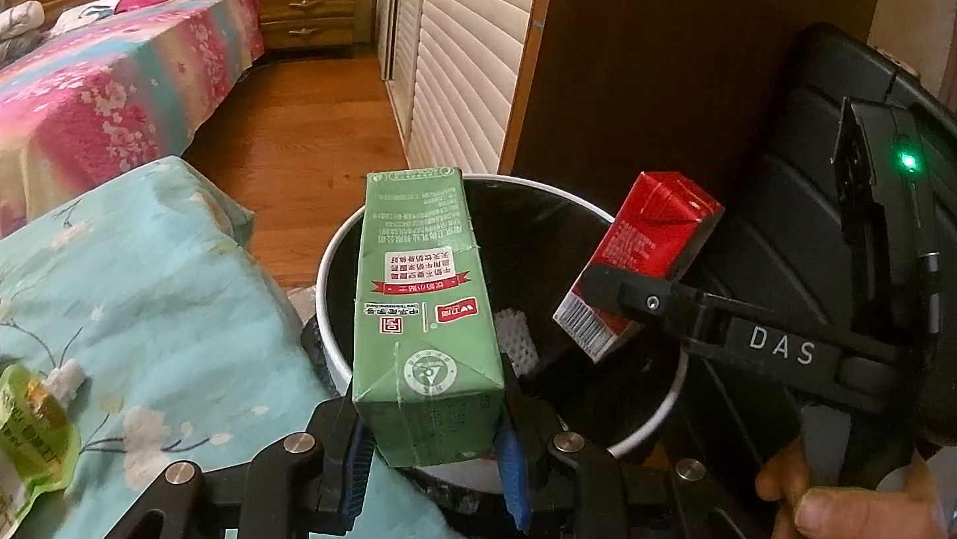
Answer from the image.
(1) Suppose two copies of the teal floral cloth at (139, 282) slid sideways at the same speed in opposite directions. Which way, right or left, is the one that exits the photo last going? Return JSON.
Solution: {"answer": "right"}
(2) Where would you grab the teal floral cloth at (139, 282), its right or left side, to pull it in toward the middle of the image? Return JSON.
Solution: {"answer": "right"}
